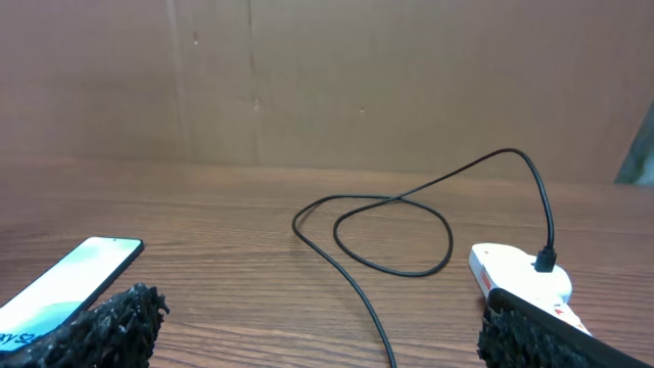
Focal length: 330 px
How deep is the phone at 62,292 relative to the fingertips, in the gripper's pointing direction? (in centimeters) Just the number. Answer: 18.0
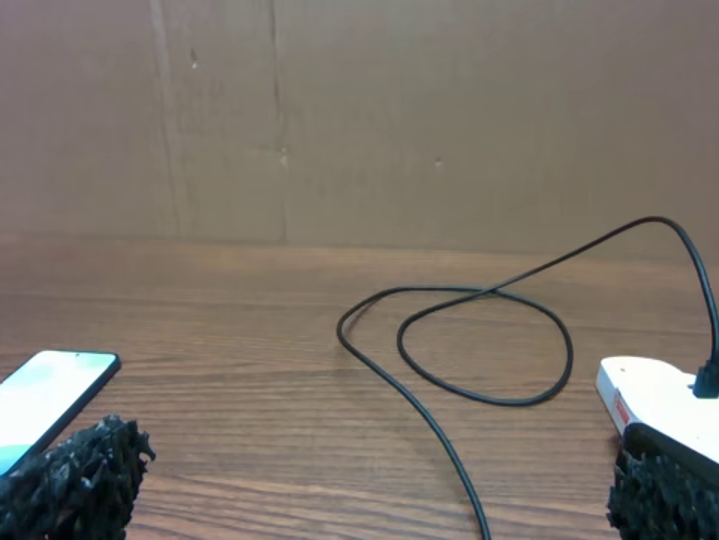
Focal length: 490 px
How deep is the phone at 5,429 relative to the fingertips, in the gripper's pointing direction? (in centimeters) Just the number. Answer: 18.3
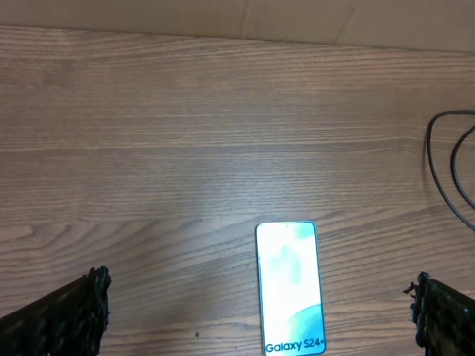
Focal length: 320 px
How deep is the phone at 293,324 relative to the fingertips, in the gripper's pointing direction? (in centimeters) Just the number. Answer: 19.3
